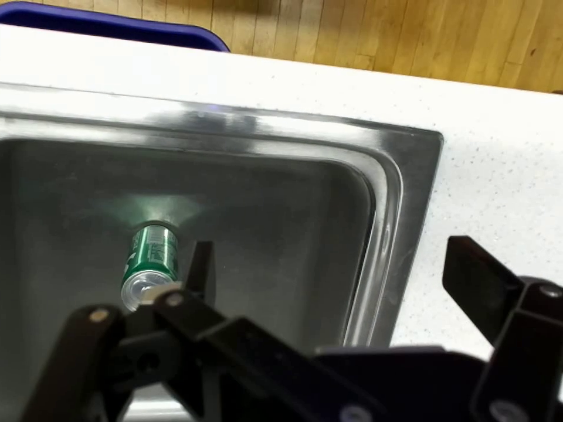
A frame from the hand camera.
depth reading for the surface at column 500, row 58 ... 1.362 meters
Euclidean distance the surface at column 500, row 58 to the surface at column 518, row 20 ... 0.109 meters
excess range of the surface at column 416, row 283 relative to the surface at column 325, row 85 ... 0.099 meters
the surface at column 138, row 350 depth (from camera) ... 0.110 meters
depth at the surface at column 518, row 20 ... 1.329 meters
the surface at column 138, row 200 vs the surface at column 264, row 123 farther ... The surface at column 138, row 200
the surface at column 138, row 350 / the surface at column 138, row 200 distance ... 0.390 meters
